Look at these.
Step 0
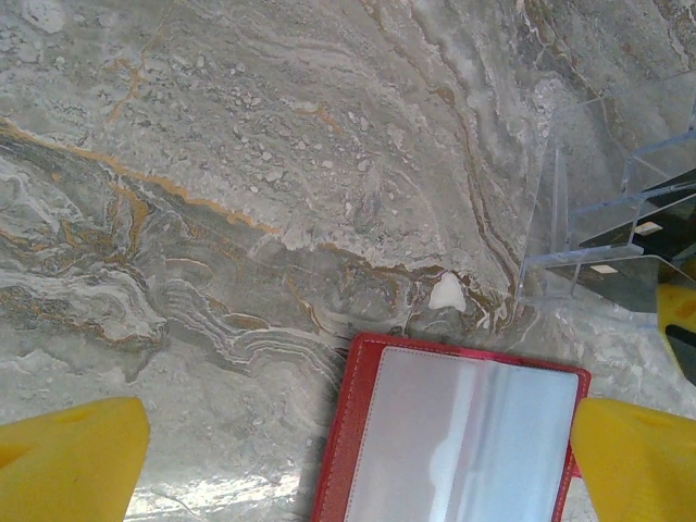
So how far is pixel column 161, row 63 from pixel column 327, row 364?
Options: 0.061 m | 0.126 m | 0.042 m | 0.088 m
0.126 m
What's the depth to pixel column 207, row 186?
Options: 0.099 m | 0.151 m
0.151 m
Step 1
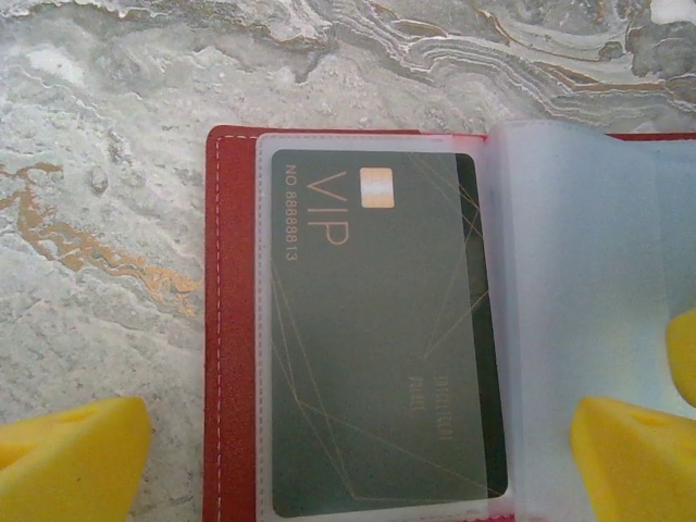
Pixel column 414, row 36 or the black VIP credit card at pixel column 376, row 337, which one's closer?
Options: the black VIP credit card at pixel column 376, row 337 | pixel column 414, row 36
the black VIP credit card at pixel column 376, row 337
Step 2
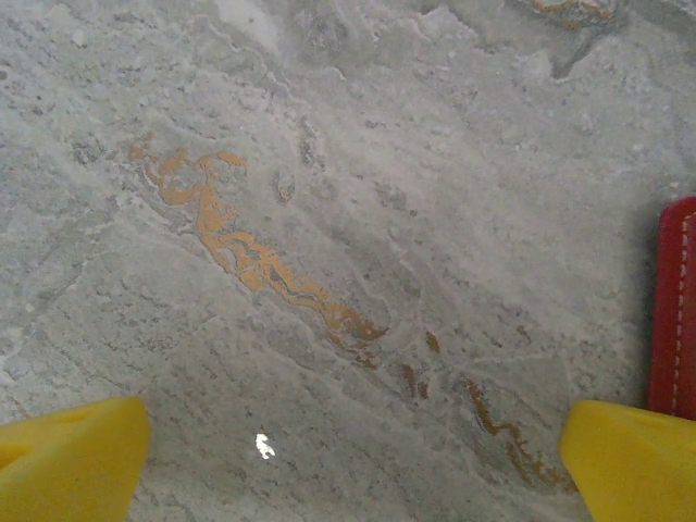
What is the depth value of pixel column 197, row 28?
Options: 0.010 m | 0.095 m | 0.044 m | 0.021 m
0.095 m
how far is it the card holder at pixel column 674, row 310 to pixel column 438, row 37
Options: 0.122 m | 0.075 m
0.075 m
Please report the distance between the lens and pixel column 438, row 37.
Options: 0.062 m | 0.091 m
0.091 m
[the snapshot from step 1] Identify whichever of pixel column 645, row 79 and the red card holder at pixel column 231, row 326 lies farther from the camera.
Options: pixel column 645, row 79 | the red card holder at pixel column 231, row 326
pixel column 645, row 79
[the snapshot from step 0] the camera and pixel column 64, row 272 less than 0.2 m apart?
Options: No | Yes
Yes
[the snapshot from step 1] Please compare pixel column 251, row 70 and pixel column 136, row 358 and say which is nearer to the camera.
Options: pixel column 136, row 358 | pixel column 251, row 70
pixel column 136, row 358
